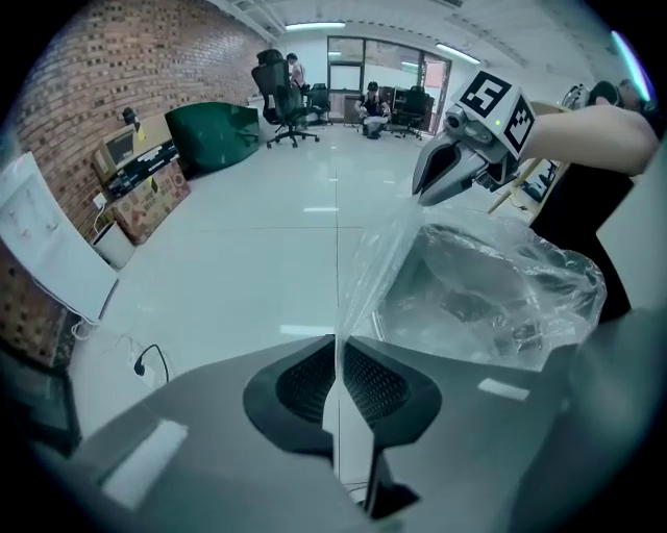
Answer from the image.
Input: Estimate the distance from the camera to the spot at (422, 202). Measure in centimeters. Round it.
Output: 19 centimeters
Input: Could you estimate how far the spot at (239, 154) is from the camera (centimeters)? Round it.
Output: 134 centimeters
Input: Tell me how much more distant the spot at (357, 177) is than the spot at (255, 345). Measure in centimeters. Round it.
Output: 66 centimeters
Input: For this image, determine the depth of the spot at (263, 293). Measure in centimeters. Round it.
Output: 47 centimeters
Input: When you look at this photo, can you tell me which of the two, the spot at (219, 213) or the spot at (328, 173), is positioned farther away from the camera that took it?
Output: the spot at (328, 173)
